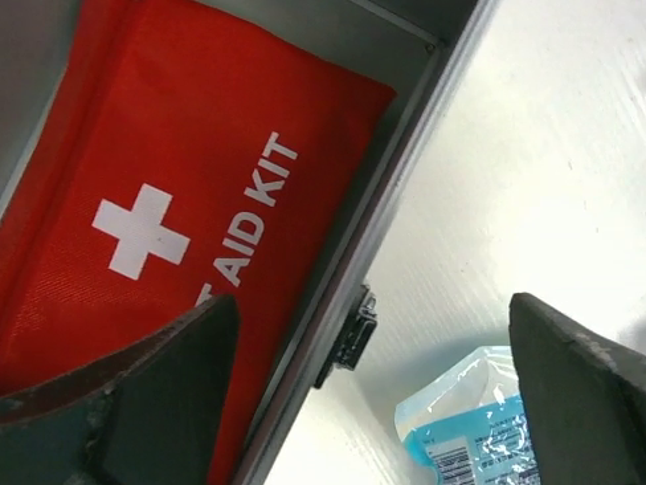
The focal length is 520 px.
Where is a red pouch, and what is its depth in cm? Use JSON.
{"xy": [195, 159], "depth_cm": 20.0}
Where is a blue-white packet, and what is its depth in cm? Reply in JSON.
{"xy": [463, 424], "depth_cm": 23.4}
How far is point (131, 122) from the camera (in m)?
0.199
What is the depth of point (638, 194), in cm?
25.2
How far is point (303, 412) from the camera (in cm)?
24.6
